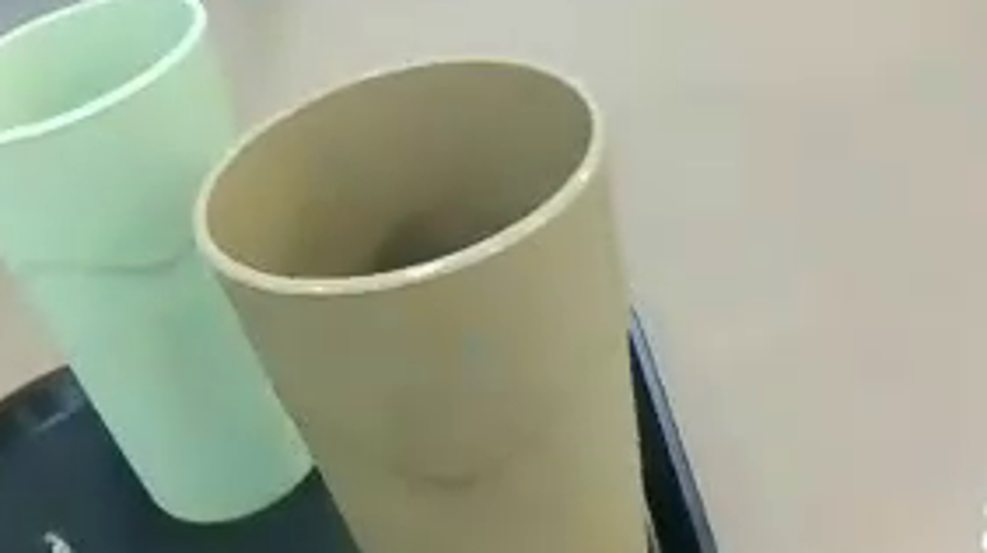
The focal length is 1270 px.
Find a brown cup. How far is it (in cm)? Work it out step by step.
Pixel: (456, 470)
Edges: (324, 475), (628, 316)
Apparent span = √((628 - 324)² + (475 - 316)²) = 343 px
Actual span ≈ 7.1 cm
Distance from the camera = focal length · actual span / apparent span = 1270 · 7.1 / 343 = 26.3 cm
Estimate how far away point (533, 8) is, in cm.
68.1
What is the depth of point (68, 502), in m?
0.436
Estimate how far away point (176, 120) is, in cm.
33.3
